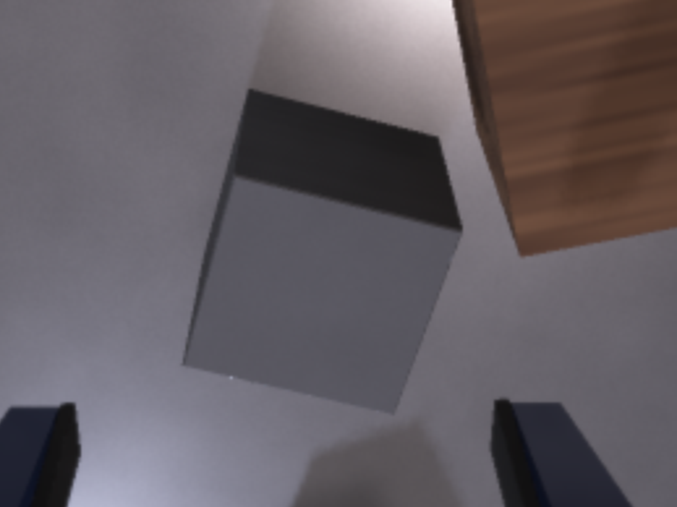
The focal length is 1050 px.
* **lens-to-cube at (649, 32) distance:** 144 millimeters
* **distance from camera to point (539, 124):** 150 millimeters
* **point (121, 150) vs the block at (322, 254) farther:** point (121, 150)
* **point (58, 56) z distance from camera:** 194 millimeters
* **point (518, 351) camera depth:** 229 millimeters
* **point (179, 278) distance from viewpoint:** 218 millimeters
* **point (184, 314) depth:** 223 millimeters
